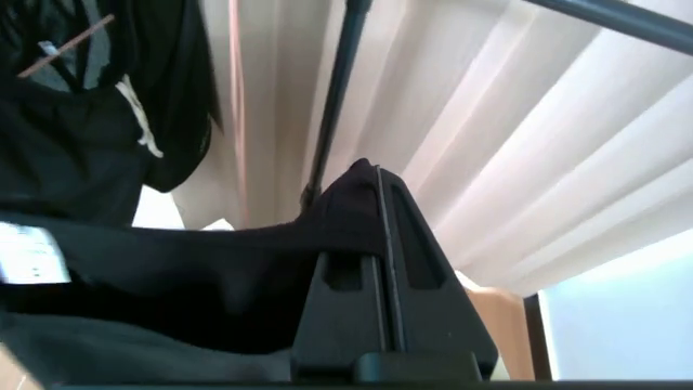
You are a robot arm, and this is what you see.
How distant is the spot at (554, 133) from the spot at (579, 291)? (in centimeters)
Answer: A straight line from the spot at (579, 291) to the spot at (554, 133) would be 80.1 cm long.
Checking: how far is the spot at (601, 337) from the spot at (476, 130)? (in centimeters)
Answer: The straight-line distance between the spot at (601, 337) and the spot at (476, 130) is 86.4 cm.
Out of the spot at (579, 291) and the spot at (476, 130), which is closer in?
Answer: For the spot at (579, 291) versus the spot at (476, 130), closer to the camera is the spot at (476, 130).
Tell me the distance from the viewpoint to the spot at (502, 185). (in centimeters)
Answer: The distance from the camera to the spot at (502, 185) is 81.6 cm.
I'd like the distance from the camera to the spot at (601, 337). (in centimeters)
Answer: The range from the camera to the spot at (601, 337) is 106.3 cm.
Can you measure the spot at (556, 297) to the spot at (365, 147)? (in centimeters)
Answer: Going straight from the spot at (556, 297) to the spot at (365, 147) covers 99.4 cm.
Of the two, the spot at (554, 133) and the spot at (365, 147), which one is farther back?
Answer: Ranking the spot at (554, 133) and the spot at (365, 147) by depth, the farther comes out as the spot at (365, 147).
